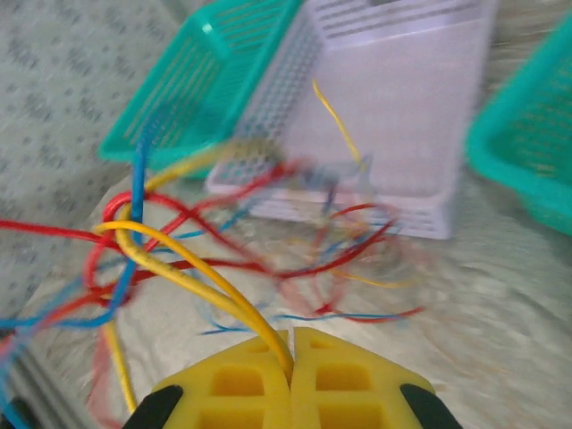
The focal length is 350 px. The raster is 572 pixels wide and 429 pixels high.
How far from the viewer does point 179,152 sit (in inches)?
15.97

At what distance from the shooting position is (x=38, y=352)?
516mm

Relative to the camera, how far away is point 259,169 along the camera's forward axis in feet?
1.437

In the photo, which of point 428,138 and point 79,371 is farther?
point 79,371

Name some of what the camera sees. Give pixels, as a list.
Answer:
- thick yellow cable (188,272)

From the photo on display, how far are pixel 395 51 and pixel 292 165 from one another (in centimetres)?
21.5

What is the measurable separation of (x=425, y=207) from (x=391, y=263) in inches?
3.49

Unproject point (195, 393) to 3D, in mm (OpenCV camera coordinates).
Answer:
(-16, 32, 62)

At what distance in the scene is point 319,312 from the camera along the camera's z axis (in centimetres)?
33.7

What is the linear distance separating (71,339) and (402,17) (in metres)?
0.642

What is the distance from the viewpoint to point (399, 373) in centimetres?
6.8

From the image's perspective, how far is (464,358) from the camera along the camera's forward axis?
0.859 ft

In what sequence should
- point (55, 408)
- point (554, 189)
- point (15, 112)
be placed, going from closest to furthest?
point (554, 189) < point (55, 408) < point (15, 112)

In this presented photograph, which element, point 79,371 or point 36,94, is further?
point 36,94

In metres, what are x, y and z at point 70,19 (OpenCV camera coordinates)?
(-0.394, -0.355, 0.627)

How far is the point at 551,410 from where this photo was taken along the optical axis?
0.739 feet

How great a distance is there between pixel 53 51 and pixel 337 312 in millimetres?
668

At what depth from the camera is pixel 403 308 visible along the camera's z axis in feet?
0.990
